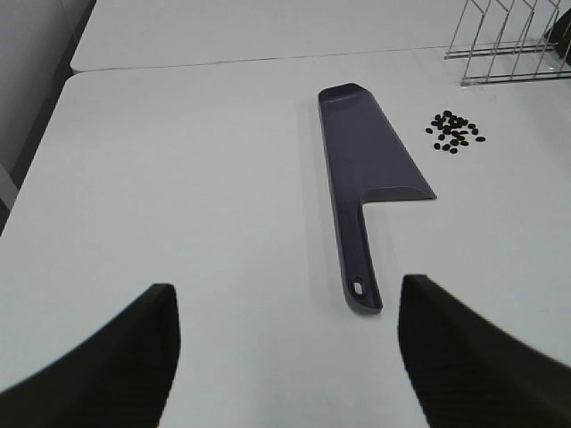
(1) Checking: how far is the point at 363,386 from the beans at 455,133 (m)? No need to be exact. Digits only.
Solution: 0.32
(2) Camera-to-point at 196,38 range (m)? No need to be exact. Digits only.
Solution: 0.69
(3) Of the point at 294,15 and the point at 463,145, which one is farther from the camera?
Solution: point at 294,15
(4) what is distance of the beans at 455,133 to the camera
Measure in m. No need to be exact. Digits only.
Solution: 0.53
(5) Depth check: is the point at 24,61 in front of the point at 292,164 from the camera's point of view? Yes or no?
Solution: no
